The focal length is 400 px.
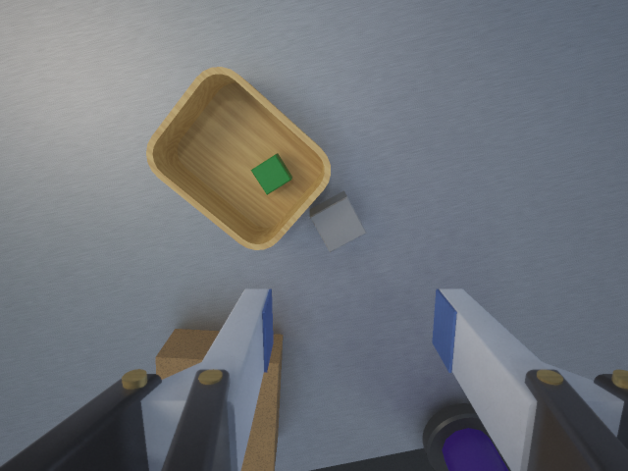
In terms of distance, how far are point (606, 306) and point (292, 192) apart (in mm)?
358

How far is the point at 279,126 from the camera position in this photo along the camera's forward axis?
379 millimetres

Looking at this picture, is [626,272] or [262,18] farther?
[626,272]

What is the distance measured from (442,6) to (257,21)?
0.165 metres

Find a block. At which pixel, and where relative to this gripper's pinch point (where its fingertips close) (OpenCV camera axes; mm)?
(272, 174), offset (-51, -83, 228)

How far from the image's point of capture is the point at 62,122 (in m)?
0.379

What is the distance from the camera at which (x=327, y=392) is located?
45.5cm

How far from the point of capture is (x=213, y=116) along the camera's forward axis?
14.82 inches

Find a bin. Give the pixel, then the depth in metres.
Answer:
(225, 153), 0.385 metres

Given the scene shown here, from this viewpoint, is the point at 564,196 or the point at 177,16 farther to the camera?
the point at 564,196

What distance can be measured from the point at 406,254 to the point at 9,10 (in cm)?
43.0

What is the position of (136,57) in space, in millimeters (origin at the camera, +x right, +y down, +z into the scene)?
(-161, -162, 366)

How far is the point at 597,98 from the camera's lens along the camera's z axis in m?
0.379

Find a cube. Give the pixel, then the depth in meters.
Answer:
(337, 222), 0.366 meters

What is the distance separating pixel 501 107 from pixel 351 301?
0.241 meters

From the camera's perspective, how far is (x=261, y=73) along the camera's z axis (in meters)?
0.370

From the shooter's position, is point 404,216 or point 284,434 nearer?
point 404,216

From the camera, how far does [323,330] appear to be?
1.429 ft

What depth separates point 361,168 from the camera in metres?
0.393

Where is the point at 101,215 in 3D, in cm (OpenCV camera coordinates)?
(-21.3, -2.0, 40.2)
